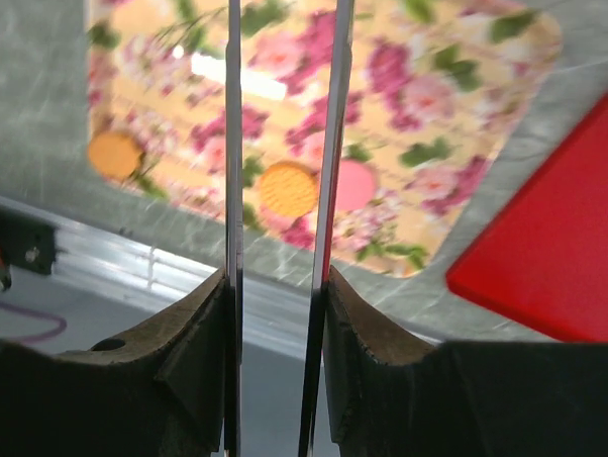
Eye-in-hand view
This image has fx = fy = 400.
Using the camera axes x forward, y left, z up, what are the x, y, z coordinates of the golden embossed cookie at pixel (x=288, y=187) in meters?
(0.313, 0.003, 0.028)
